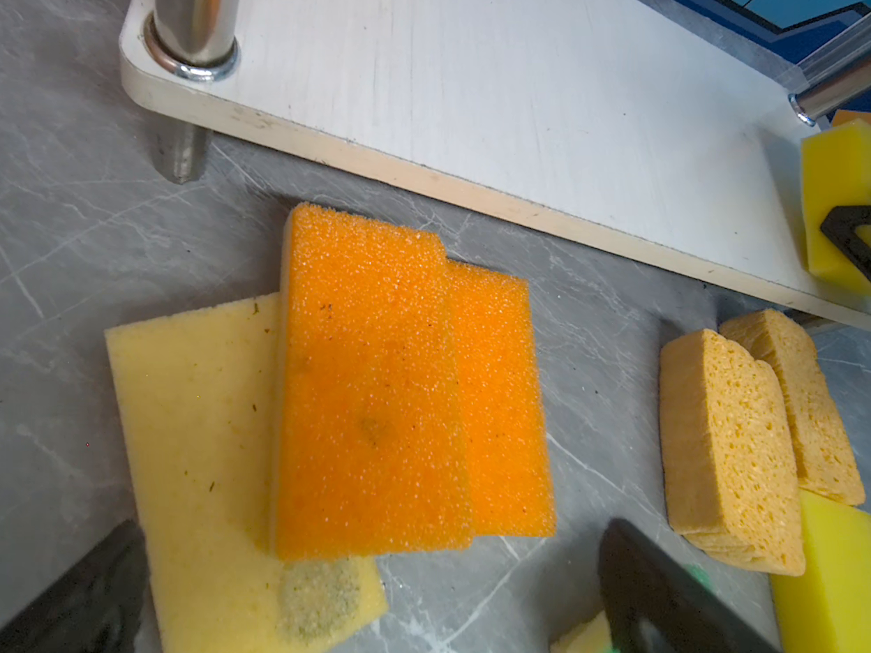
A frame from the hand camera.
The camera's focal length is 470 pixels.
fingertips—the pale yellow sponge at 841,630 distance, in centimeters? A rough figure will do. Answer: 31cm
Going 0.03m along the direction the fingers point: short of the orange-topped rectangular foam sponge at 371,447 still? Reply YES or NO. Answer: YES
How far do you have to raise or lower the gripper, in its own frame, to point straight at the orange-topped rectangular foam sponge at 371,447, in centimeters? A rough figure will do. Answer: 3cm down
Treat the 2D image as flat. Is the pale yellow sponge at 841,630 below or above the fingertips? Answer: below
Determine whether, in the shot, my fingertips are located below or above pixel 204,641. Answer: above
